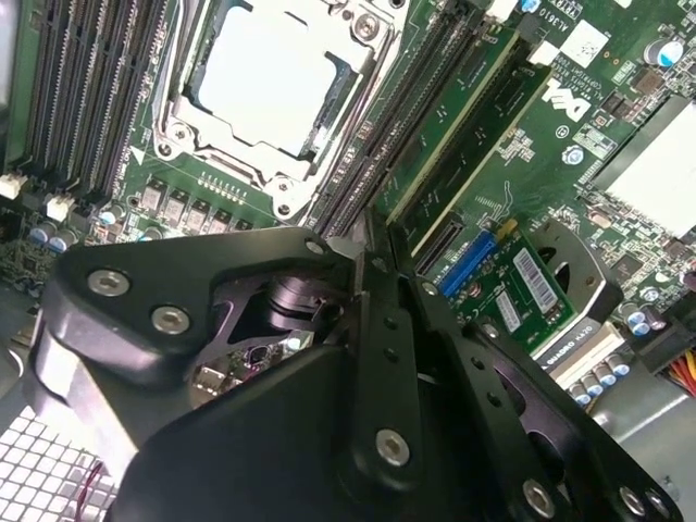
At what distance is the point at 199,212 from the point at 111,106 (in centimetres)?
5.5

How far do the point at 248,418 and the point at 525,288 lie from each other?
12.2cm

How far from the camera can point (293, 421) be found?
0.07 m

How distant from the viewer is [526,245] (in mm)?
167

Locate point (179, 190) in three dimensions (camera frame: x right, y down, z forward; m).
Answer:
(-0.074, -0.030, 0.192)

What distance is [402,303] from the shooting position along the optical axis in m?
0.12

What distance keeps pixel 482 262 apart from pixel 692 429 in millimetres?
129

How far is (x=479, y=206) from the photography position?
191 millimetres

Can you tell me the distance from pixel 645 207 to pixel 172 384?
0.627 feet

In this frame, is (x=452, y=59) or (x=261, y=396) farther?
(x=452, y=59)

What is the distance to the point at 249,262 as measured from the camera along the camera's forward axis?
0.315 ft

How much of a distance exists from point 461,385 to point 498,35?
11.8cm

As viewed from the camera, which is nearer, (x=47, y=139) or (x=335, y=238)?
(x=335, y=238)

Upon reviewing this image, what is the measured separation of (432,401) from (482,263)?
11.4 centimetres

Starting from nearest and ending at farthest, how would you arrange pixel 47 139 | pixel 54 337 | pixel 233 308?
pixel 54 337
pixel 233 308
pixel 47 139

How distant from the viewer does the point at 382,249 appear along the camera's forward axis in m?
0.14

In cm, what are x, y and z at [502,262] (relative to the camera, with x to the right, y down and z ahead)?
(6.4, 0.2, 17.7)

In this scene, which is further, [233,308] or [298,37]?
[298,37]

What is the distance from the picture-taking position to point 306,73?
0.517 feet

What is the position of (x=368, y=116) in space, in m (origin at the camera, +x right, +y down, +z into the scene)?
(0.009, -0.056, 0.170)

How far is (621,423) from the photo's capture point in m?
0.23

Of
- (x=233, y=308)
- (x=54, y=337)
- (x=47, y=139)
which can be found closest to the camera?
(x=54, y=337)

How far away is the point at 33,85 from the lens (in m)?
0.17
